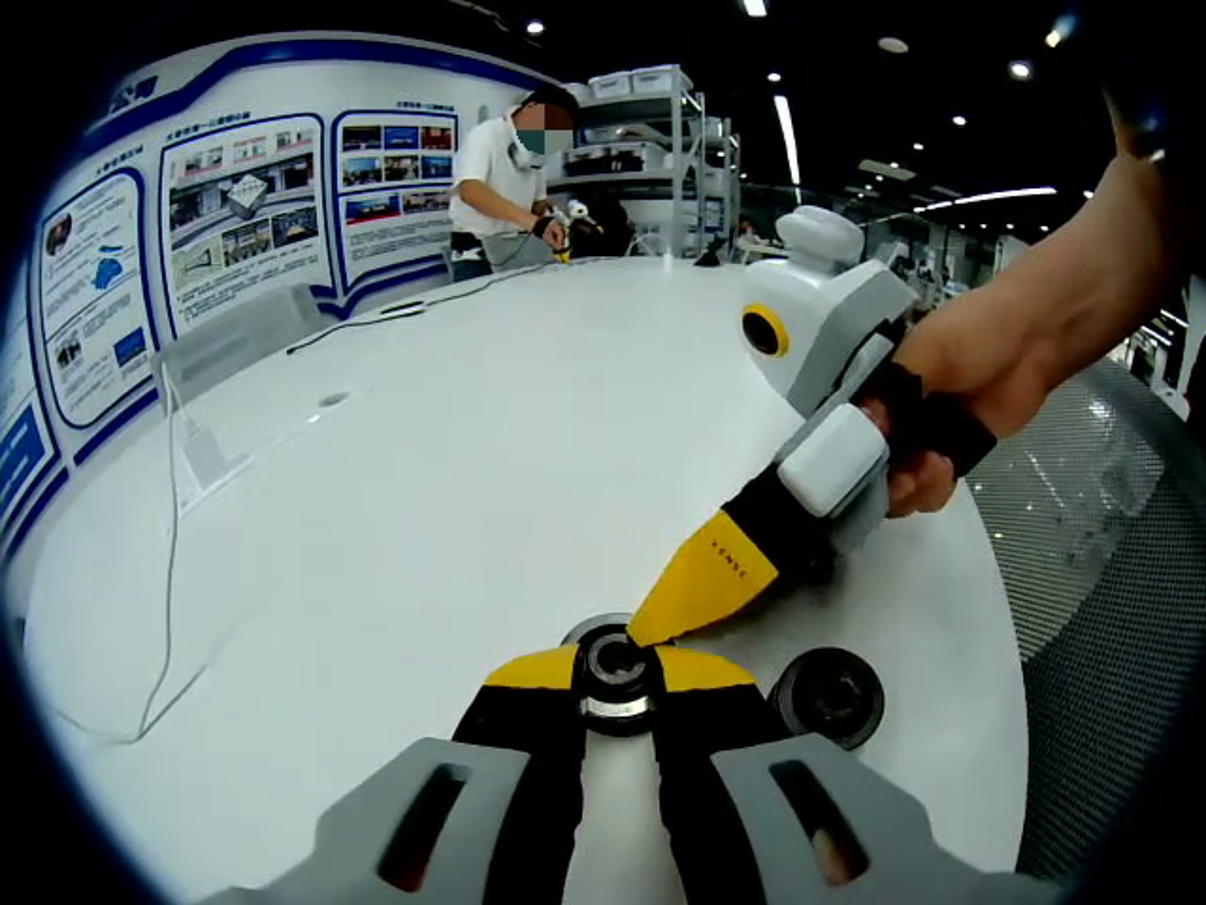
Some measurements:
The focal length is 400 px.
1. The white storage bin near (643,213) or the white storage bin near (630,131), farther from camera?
the white storage bin near (630,131)
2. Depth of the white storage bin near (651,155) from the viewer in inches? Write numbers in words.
seventy-five inches
